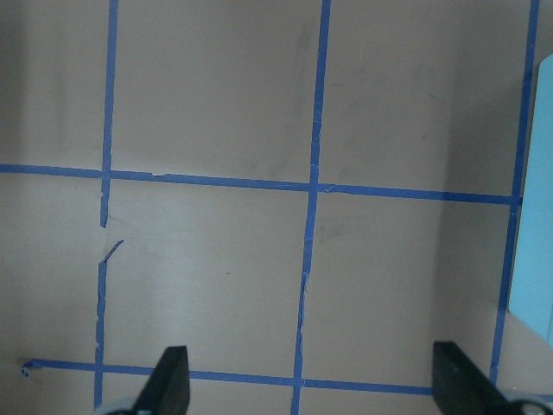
**Question:** From the camera, how far is the spot at pixel (278, 136)? In mm, please. A rough figure will do. Reply in plain English.
**Answer:** Around 468 mm.

**Question:** I'd like the distance from the camera to the spot at pixel (369, 271). In mm, please. A rough figure will do. Reply in plain English.
**Answer:** Close to 481 mm.

**Question:** What's the camera depth reading for the spot at pixel (58, 310)? In mm, please. A rough figure will do. Reply in plain English.
**Answer:** Depth: 491 mm.

**Question:** Along the viewing direction, how far away is the spot at pixel (439, 212)? In mm, please. A rough figure will do. Reply in plain English.
**Answer:** Around 473 mm.

**Question:** What depth would a depth sensor at the camera report for the spot at pixel (376, 78)? In mm, please. A rough figure will do. Reply in plain English.
**Answer:** The spot at pixel (376, 78) sits about 461 mm away.

**Question:** how far between the spot at pixel (376, 78) and the spot at pixel (58, 310)
In mm, please. A rough figure will do. Reply in plain English.
**Answer:** Somewhere around 471 mm.

